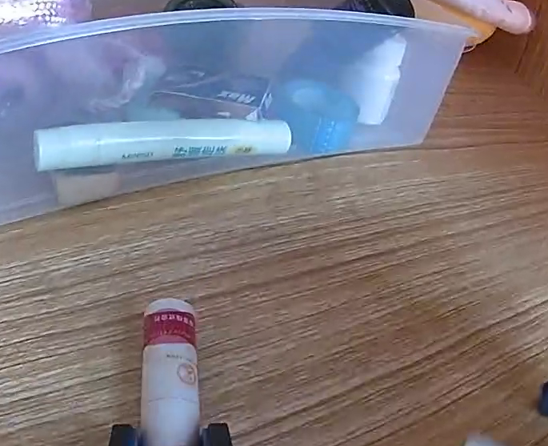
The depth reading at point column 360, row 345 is 15.8 cm.
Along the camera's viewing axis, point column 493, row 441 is 14.1 cm out.
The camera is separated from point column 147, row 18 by 13.8 cm.
